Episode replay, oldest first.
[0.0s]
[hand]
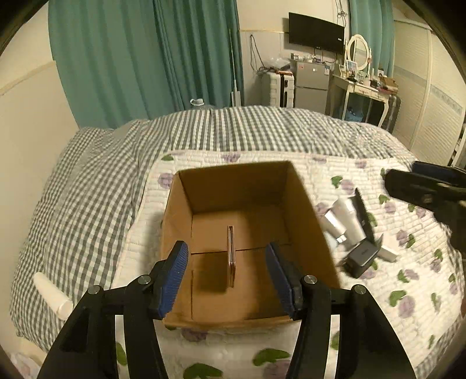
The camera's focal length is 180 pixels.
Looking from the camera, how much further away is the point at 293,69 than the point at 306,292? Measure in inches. 51.6 inches.
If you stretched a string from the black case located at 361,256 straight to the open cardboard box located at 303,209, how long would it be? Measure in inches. 6.3 inches.
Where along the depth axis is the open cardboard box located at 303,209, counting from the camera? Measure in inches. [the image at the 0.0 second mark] 9.1 inches.
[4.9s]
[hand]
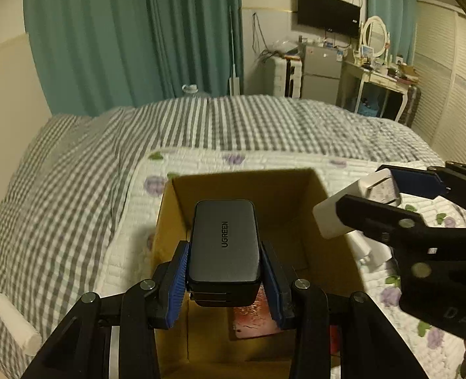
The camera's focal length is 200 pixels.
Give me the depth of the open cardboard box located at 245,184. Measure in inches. 9.9 inches.
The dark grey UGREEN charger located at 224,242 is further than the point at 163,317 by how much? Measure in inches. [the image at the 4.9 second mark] 2.0 inches.
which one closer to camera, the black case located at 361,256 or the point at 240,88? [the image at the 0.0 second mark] The black case located at 361,256.
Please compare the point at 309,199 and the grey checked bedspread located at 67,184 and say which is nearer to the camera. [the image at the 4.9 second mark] The point at 309,199.
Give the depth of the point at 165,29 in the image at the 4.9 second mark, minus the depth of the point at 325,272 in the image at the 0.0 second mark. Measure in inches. 53.3 inches.
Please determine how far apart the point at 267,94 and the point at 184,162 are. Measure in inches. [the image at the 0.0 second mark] 67.1 inches.
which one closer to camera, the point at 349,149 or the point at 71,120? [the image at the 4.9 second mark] The point at 349,149.
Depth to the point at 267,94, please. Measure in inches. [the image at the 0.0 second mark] 64.9 inches.
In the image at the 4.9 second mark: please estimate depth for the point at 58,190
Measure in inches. 10.9 inches.
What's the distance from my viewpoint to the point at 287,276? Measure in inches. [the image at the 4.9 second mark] 3.3 inches.
